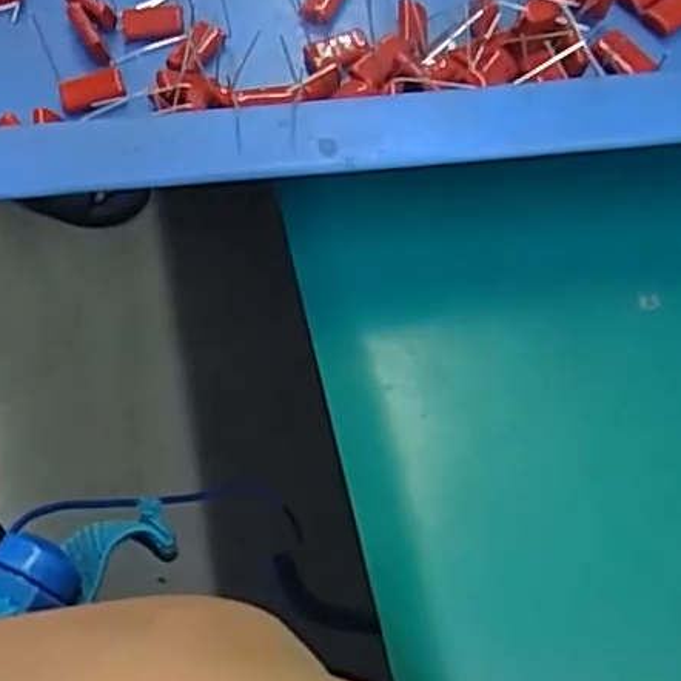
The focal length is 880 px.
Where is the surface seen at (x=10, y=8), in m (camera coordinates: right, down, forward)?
(-0.089, -0.090, 0.227)

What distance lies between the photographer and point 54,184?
16.3 centimetres

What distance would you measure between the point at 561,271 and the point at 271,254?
3.108 feet

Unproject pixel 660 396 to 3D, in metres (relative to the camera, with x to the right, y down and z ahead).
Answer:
(0.067, 0.011, 0.190)

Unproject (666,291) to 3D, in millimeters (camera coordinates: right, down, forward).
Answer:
(71, -11, 195)

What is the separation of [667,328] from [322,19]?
0.383 feet

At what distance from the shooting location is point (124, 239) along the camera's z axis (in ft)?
3.683

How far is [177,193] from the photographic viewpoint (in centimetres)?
105.9

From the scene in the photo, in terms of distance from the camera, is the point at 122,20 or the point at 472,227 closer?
the point at 472,227

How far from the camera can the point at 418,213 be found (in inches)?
7.92

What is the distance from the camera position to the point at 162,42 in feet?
0.727

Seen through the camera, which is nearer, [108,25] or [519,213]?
[519,213]

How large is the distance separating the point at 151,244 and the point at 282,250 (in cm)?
17.1

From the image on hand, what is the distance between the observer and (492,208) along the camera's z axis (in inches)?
7.86

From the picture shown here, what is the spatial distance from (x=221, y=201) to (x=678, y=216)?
0.906 meters

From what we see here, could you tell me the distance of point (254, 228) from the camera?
110.2cm

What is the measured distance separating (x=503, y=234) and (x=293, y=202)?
4.8 cm

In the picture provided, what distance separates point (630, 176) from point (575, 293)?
0.100 ft

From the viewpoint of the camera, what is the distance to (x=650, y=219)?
7.81 inches

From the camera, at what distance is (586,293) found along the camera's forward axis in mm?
196

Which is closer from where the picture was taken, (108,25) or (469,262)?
(469,262)
